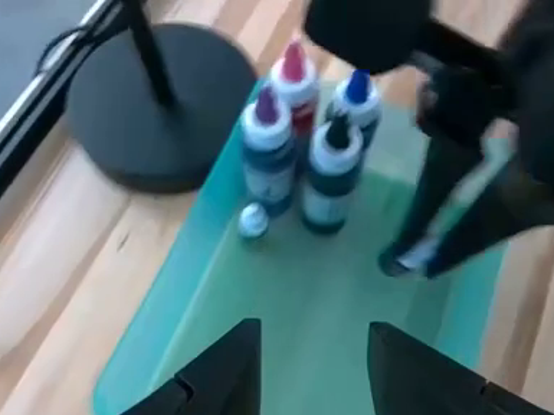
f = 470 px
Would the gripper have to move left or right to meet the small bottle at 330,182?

right

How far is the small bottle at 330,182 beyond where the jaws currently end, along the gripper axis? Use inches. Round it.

7

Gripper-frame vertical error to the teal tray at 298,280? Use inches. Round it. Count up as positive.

-3

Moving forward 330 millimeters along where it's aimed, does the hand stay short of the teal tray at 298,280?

no

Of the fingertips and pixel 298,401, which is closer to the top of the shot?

the fingertips

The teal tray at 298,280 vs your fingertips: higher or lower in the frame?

higher

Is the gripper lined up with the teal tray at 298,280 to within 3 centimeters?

no

